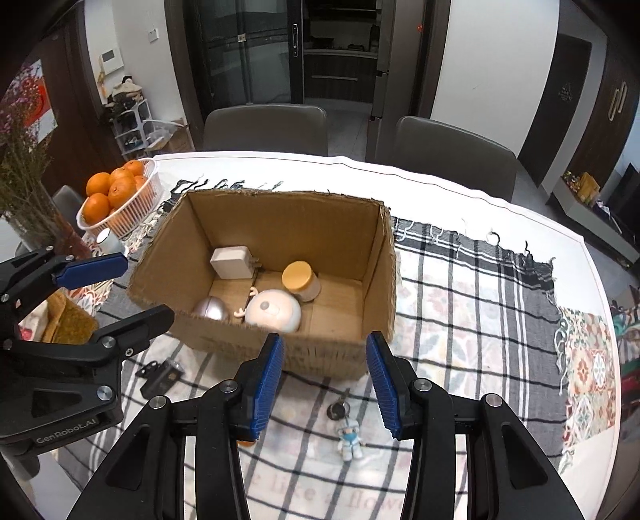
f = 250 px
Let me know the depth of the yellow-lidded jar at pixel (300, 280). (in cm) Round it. 30 cm
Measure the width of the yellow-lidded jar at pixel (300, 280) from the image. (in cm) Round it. 5 cm
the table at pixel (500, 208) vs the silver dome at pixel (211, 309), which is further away the table
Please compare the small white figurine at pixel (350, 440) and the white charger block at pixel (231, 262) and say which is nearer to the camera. the small white figurine
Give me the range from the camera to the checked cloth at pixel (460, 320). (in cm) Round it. 32 cm
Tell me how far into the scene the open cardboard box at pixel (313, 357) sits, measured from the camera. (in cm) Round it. 19 cm
